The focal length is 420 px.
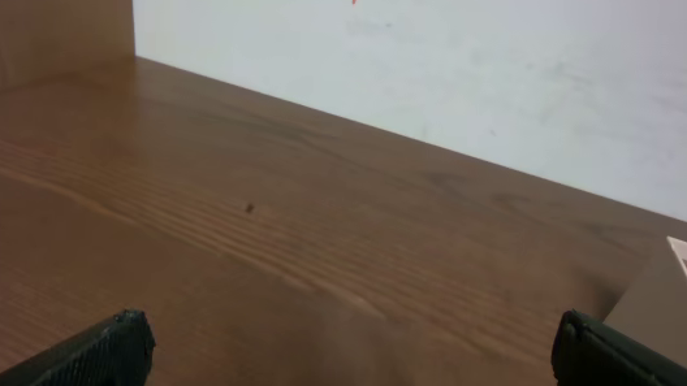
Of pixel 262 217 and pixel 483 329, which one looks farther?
pixel 262 217

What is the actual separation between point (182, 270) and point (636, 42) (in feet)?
1.79

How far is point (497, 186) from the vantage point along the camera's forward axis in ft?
1.80

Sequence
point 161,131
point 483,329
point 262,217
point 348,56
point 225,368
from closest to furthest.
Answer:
point 225,368 → point 483,329 → point 262,217 → point 161,131 → point 348,56

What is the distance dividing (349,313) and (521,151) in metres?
0.39

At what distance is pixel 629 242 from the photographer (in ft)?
1.62

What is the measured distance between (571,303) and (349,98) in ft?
1.28

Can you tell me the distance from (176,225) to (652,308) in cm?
37.2

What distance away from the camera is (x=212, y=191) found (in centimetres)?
42.7

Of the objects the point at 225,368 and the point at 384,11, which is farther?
the point at 384,11

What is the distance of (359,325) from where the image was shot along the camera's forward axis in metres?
0.32

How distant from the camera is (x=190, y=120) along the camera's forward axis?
1.793 feet

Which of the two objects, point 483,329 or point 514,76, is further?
point 514,76

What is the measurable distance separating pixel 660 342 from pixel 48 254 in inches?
16.72

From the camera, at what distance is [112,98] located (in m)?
0.56

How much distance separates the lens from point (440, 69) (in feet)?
1.84

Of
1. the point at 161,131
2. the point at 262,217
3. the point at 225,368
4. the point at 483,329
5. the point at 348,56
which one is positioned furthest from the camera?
the point at 348,56

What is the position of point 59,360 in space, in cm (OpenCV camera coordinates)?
(-4.8, 2.8, 7.1)

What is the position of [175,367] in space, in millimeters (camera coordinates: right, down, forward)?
(-105, 108, 263)

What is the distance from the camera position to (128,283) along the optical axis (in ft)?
1.02

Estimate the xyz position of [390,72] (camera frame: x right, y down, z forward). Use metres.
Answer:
(0.066, -0.168, 0.583)

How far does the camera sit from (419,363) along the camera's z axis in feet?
0.98

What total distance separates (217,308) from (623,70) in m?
0.52
